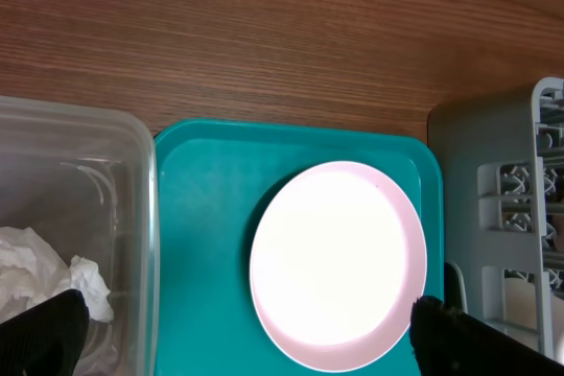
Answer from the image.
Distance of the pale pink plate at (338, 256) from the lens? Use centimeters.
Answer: About 32.5cm.
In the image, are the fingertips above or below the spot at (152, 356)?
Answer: Above.
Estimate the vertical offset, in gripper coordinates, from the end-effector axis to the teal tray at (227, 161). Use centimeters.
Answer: Down by 3.6cm.
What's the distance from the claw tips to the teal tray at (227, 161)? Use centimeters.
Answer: About 20.9cm.
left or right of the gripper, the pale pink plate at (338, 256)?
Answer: Right.
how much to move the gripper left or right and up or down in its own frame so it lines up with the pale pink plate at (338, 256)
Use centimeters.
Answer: Right by 8.5cm, down by 12.9cm.
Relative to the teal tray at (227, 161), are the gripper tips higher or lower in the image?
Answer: Lower.
